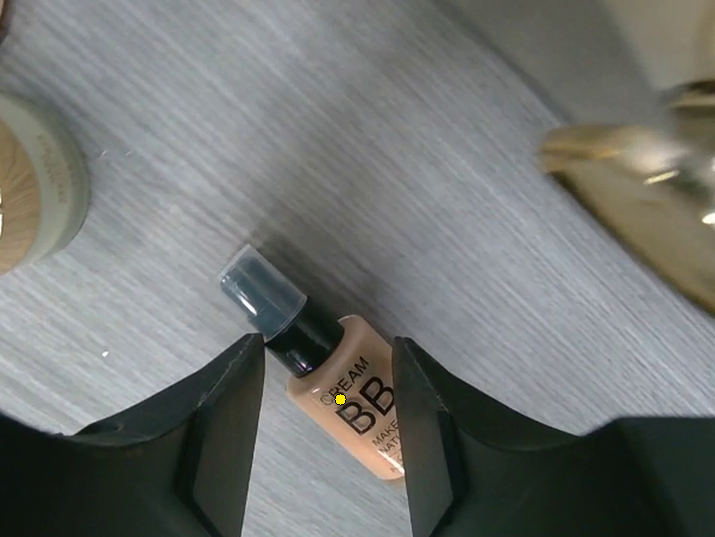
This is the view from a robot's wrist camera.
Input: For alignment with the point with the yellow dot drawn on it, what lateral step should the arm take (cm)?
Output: 0.4 centimeters to the right
